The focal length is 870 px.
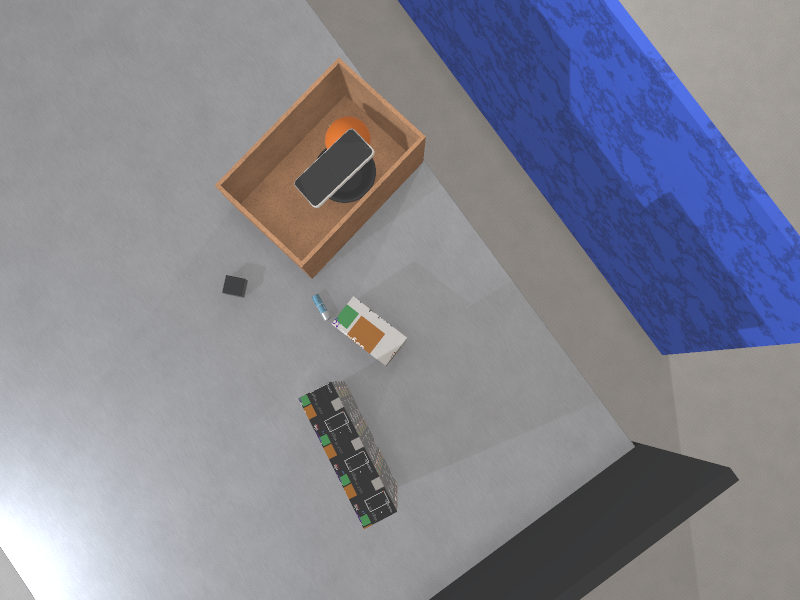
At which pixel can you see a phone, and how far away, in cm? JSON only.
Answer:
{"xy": [334, 168], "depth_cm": 148.2}

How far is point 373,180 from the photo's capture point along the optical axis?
1.573 m

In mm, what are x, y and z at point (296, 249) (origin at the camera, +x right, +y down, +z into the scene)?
(-191, -93, 1596)

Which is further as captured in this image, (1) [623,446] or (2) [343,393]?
(1) [623,446]

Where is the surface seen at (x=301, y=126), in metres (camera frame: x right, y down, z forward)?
(-0.176, -0.311, 1.551)

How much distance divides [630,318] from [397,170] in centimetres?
114.7

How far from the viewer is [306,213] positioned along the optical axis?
160.2 cm

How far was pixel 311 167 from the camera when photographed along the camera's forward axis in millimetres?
1495

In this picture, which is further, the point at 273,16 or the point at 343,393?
the point at 273,16

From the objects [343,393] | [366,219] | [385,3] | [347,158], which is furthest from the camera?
[385,3]

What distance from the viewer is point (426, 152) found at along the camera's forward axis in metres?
2.423

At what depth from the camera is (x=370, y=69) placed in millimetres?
2444

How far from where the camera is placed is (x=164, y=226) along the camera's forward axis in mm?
1603

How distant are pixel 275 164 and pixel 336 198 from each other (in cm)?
13.1

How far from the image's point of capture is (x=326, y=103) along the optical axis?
5.144 feet

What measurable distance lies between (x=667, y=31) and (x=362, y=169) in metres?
1.296

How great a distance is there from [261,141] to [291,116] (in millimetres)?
70

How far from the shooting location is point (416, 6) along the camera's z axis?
2337mm

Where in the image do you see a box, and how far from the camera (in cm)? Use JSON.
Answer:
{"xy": [369, 331], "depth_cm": 150.8}
